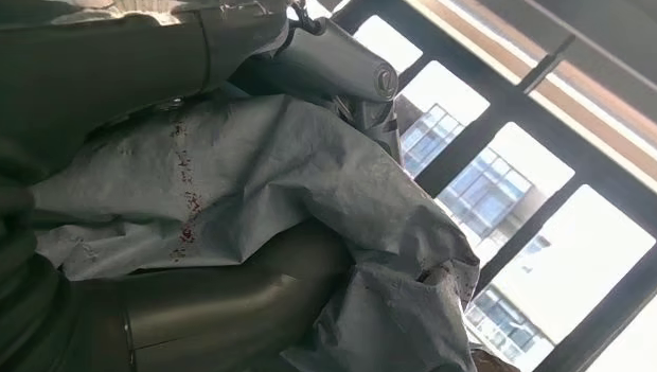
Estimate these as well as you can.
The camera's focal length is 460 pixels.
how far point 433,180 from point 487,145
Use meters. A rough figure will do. 0.41 m
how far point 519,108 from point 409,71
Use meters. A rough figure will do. 0.77 m
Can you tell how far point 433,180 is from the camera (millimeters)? 2904 mm
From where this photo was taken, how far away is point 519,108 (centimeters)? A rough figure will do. 287 cm
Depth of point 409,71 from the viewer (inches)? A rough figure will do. 122 in
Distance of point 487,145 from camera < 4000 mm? Yes
